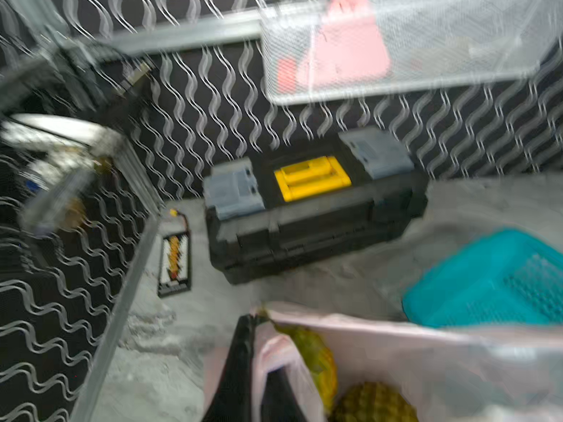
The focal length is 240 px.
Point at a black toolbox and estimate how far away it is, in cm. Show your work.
Location: (262, 243)
Endpoints: (207, 230), (418, 169)
Size in pixels = sqrt((418 - 207)^2 + (230 - 169)^2) = 220 px
True size ≈ 36.6 cm
Distance = focal length * true size / size in pixels = 240 * 36.6 / 220 = 39.9 cm
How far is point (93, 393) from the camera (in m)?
0.426
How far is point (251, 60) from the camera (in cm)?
47.3
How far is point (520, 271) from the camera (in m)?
0.432
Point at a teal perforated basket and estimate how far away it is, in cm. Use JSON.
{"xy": [509, 280], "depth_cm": 43.9}
